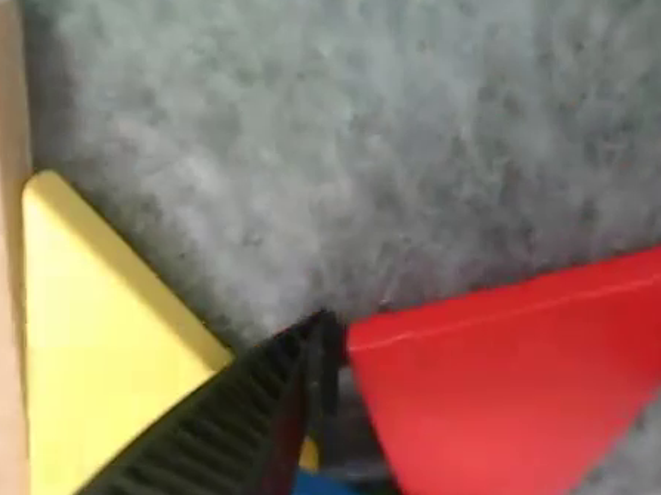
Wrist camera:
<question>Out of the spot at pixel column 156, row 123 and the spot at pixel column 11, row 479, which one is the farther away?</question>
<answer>The spot at pixel column 11, row 479.</answer>
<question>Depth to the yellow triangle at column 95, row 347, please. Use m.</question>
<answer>0.111 m.</answer>
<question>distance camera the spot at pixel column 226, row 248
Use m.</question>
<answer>0.111 m.</answer>
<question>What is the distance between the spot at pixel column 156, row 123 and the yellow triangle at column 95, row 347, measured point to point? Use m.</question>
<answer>0.038 m.</answer>
